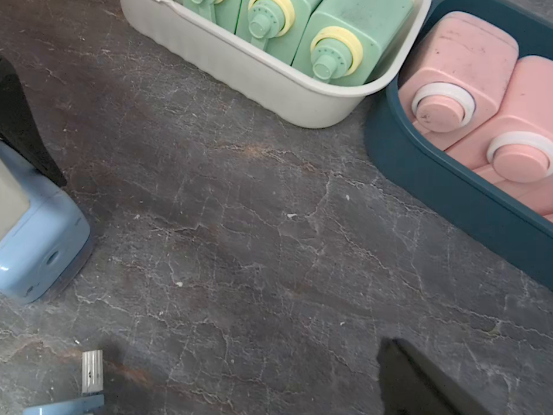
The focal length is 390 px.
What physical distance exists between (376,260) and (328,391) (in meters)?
0.091

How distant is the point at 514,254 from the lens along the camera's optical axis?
0.329 m

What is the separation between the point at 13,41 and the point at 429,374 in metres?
0.358

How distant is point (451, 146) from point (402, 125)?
0.203 feet

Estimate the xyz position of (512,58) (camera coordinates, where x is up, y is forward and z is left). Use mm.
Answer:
(98, 305, -155)

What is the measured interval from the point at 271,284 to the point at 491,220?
151 mm

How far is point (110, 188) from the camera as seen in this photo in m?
0.271

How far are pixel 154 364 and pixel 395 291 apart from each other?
17.2 centimetres

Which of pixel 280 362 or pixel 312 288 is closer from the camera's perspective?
pixel 280 362

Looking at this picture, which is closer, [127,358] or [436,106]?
[127,358]

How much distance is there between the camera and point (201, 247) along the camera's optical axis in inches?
10.96

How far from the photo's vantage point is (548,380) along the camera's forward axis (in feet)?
1.056

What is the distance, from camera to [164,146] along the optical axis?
0.295 m

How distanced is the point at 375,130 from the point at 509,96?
0.081 metres

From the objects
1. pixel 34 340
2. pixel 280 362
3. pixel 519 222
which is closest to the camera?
pixel 34 340

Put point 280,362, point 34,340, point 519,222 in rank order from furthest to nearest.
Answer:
1. point 519,222
2. point 280,362
3. point 34,340

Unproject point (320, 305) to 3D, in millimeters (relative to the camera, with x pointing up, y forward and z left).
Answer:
(-60, 291, -25)

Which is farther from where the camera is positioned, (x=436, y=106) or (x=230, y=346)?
(x=436, y=106)

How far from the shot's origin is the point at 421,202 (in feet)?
1.127

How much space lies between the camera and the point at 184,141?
11.88 inches

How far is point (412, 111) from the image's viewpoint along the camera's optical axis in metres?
0.310

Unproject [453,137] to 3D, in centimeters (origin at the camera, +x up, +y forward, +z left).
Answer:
(5.0, 31.7, -12.1)

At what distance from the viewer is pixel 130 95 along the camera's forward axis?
0.301m
